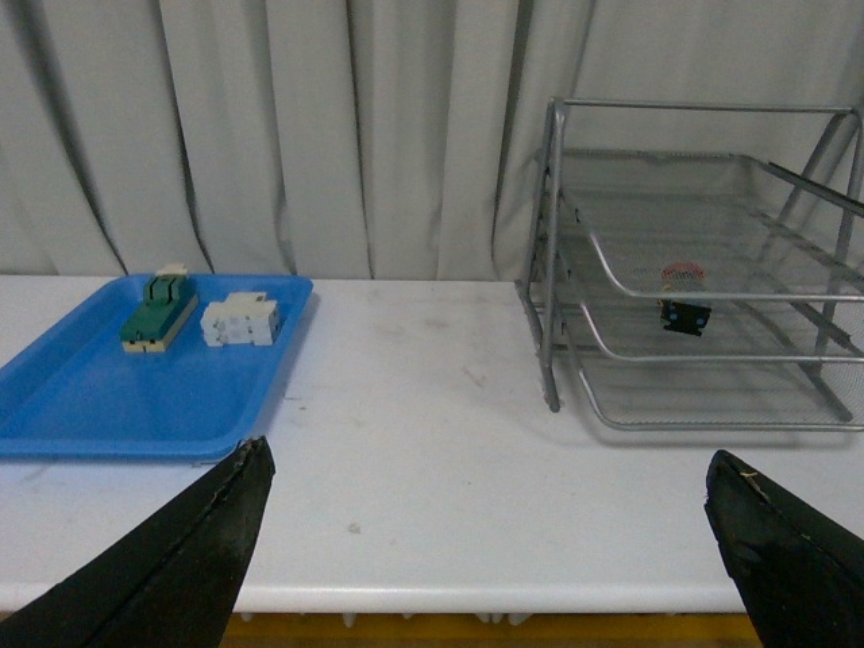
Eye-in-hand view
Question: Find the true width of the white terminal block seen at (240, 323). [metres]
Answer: roughly 0.086 metres

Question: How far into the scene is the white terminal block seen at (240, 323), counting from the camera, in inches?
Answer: The depth is 24.1 inches.

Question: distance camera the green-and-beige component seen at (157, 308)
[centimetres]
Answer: The green-and-beige component seen at (157, 308) sits about 64.2 centimetres away.

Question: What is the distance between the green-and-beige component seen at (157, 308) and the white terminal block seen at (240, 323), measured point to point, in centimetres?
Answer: My estimate is 11.8 centimetres.

